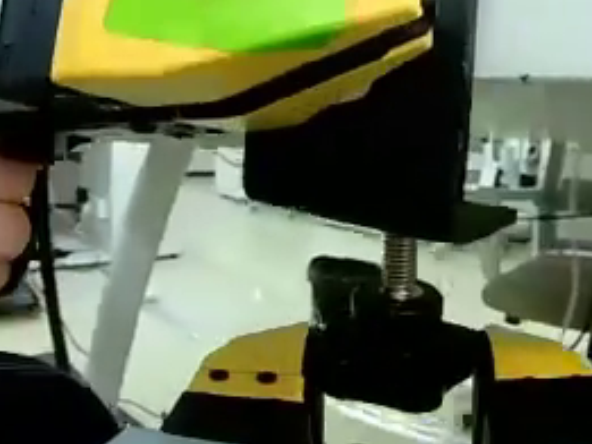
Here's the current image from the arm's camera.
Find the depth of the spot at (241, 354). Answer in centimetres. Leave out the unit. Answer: 10.1
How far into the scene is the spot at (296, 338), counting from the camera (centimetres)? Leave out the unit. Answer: 10.7
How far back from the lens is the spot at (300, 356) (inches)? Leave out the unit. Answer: 3.9
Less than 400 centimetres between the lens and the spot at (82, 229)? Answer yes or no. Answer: Yes
